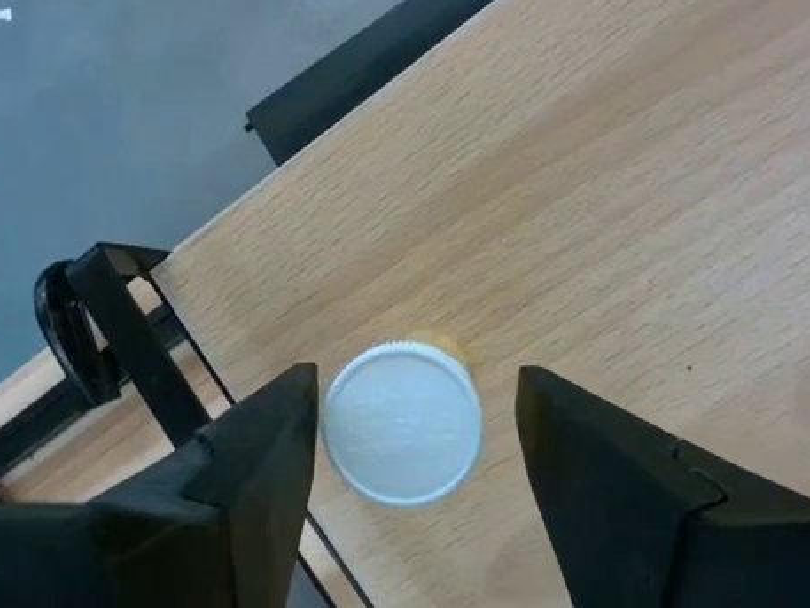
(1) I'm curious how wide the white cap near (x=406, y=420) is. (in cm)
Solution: ~2.4 cm.
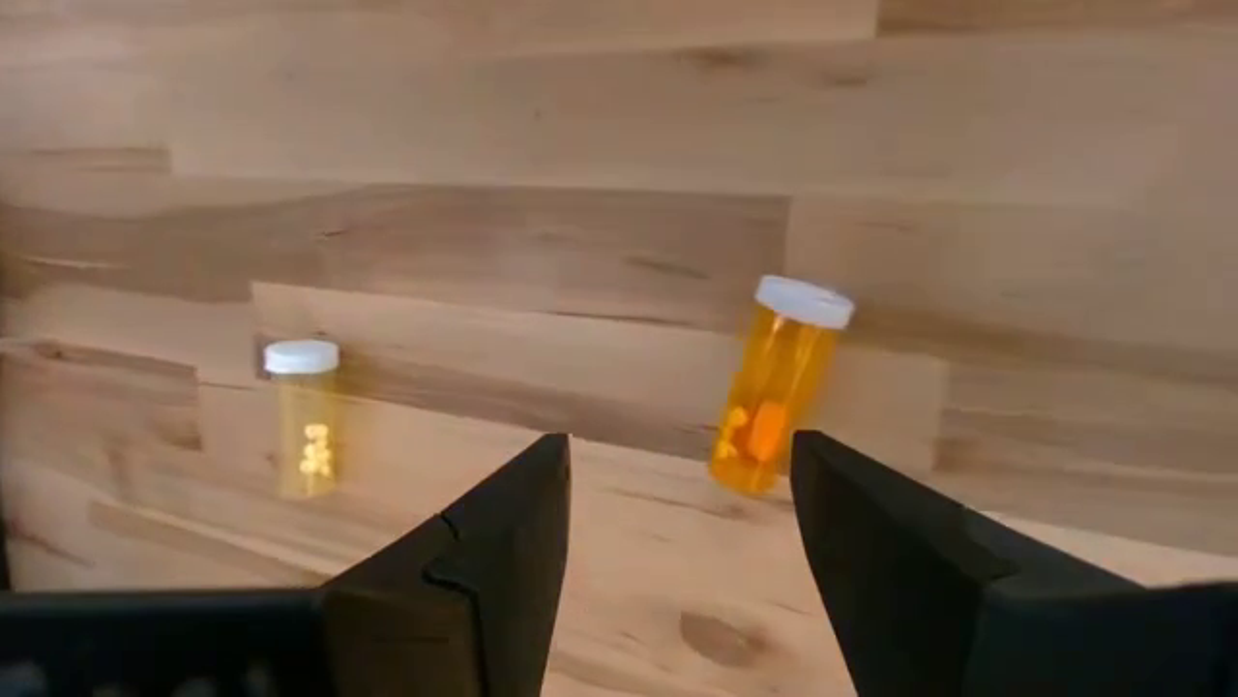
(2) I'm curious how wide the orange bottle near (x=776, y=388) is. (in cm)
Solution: ~2.3 cm.
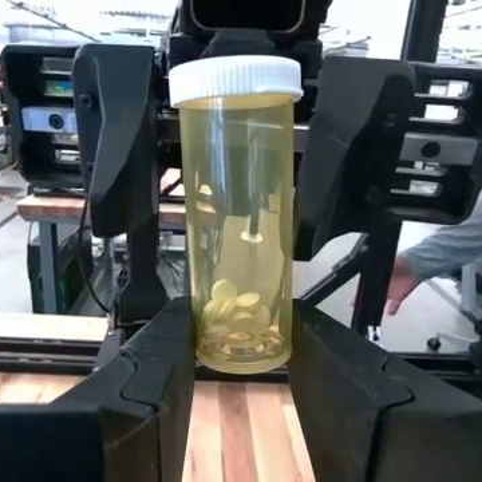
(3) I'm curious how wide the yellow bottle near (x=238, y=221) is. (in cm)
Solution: ~2.5 cm.
